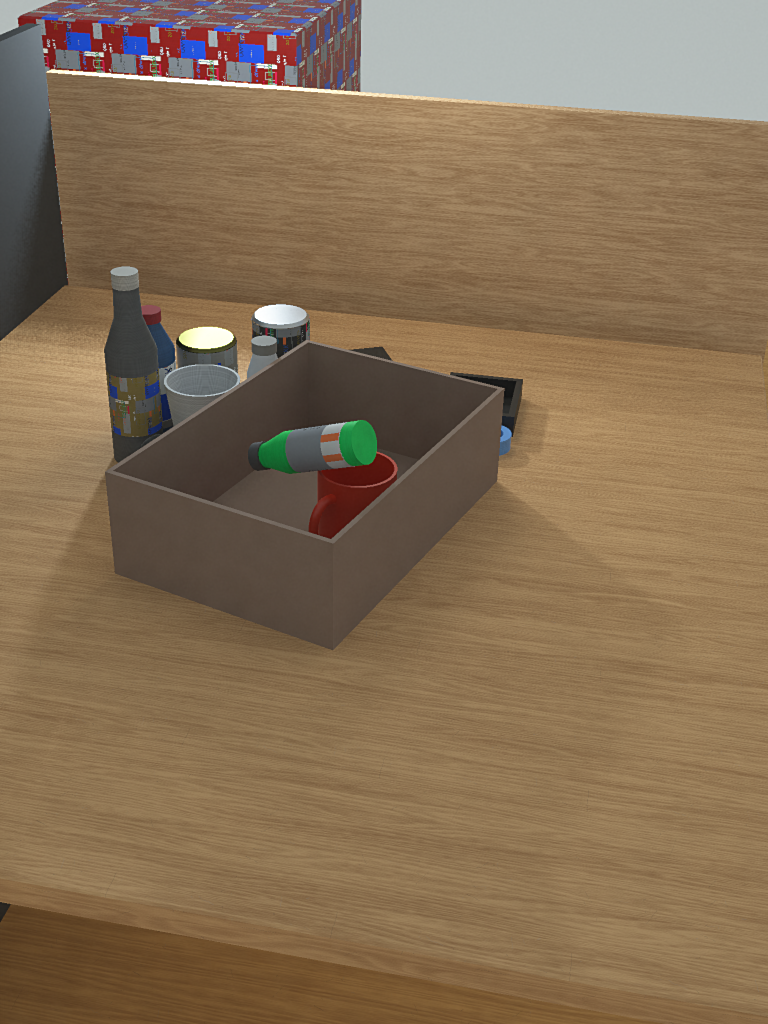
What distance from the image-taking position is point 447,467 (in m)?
1.38

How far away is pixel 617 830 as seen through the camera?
3.426ft

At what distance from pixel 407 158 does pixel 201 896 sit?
1214 millimetres

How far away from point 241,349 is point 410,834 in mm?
962

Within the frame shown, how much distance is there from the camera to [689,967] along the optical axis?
0.93 metres

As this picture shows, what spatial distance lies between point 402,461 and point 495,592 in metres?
0.28

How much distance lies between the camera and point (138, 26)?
2517 mm

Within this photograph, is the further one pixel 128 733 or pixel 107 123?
pixel 107 123

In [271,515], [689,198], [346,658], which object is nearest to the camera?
[346,658]

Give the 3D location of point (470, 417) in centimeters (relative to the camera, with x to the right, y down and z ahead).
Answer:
(9.3, -10.2, 140.2)

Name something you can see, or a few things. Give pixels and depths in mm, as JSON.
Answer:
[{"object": "bottle", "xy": [316, 448], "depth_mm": 1303}]

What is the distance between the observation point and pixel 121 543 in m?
1.32

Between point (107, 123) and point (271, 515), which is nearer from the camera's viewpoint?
point (271, 515)

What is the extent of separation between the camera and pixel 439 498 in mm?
1380

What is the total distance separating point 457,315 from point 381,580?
783 millimetres

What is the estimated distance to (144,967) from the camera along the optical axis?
2.02 m

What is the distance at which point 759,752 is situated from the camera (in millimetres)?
1129

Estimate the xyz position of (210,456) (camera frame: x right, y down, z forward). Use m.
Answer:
(-0.191, -0.061, 1.437)
